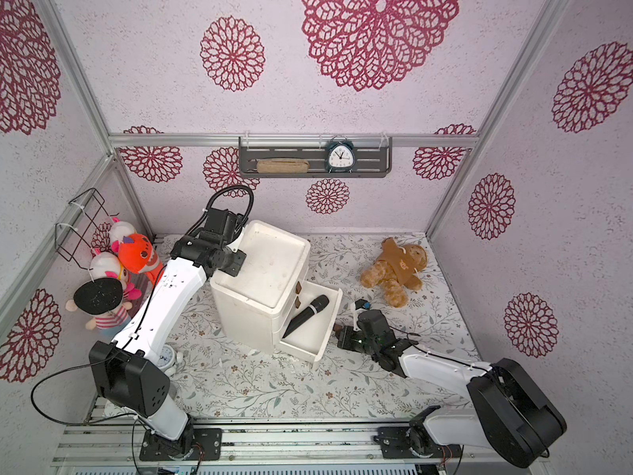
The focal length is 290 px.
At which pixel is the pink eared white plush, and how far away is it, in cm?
(119, 229), 96.7 cm
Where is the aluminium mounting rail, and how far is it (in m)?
(72, 445), 0.766 m
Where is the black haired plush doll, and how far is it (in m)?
(101, 298), 0.780 m
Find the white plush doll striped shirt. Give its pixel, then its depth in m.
(102, 264), 0.870 m
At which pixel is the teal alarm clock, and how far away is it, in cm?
(340, 155), 91.5 cm
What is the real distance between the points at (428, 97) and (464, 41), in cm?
14.1
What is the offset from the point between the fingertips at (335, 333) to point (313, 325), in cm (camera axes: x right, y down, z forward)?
-6.0, -1.1, 6.5
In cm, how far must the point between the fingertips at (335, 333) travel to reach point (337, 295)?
12.3
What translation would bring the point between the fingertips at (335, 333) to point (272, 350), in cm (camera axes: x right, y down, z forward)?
-19.6, 5.2, -0.3
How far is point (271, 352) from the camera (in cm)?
91.3
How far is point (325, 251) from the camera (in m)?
1.188
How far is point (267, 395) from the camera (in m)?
0.836
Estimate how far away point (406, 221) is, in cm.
124.0
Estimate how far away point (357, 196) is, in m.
1.149
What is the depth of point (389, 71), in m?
0.816
